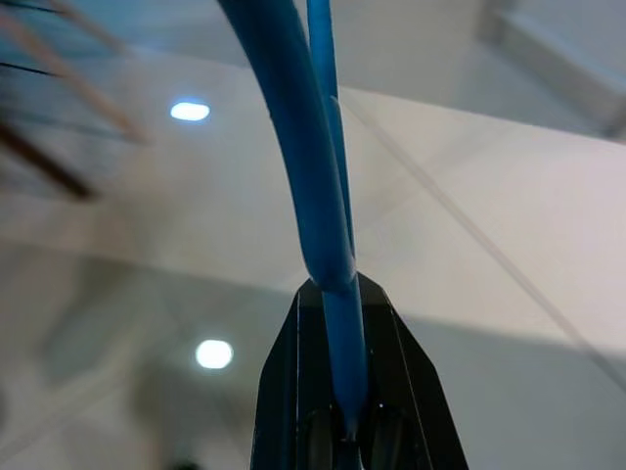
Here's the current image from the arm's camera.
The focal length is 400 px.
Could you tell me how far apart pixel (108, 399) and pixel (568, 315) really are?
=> about 90.8 centimeters
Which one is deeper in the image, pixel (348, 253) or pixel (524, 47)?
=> pixel (524, 47)
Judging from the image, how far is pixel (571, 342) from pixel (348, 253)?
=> about 79.2 centimeters
